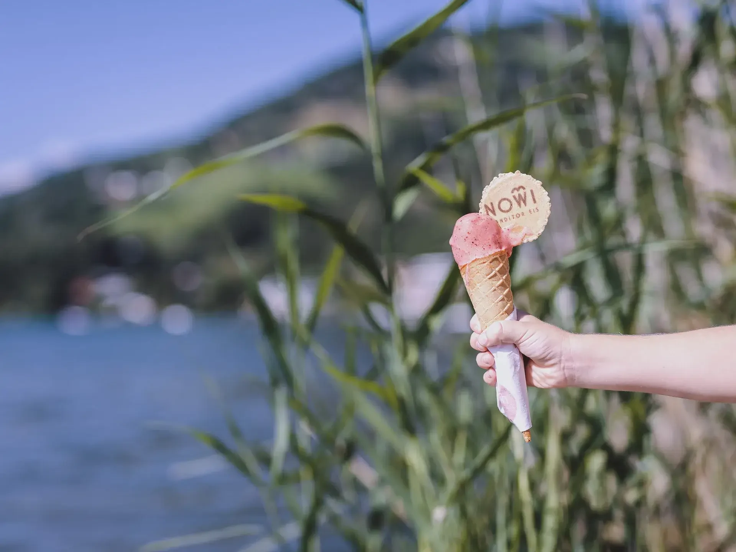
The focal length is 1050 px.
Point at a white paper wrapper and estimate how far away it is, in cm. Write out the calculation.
Location: (511, 383)
Edge pixels: (508, 316), (520, 431)
Size in pixels = sqrt((520 - 508)**2 + (431 - 316)**2) = 116 px
True size ~ 8.8 cm
Depth = focal length * true size / size in pixels = 1050 * 8.8 / 116 = 79.7 cm
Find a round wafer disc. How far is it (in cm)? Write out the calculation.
Location: (516, 202)
Edge pixels: (487, 185), (547, 220)
Size in pixels = sqrt((547 - 487)**2 + (220 - 185)**2) = 69 px
True size ~ 5.5 cm
Depth = focal length * true size / size in pixels = 1050 * 5.5 / 69 = 83.7 cm
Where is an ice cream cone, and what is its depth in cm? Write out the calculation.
Location: (491, 292)
Edge pixels: (482, 257), (524, 441)
Size in pixels = sqrt((524 - 482)**2 + (441 - 257)**2) = 189 px
True size ~ 15.1 cm
Depth = focal length * true size / size in pixels = 1050 * 15.1 / 189 = 83.9 cm
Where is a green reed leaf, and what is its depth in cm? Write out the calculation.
Location: (234, 160)
Edge pixels: (77, 238), (342, 125)
Size in pixels = sqrt((342 - 77)**2 + (238 - 125)**2) = 288 px
True size ~ 26.3 cm
Depth = focal length * true size / size in pixels = 1050 * 26.3 / 288 = 95.9 cm
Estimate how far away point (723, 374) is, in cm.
77.5
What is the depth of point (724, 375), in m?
0.776
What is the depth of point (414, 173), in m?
0.987
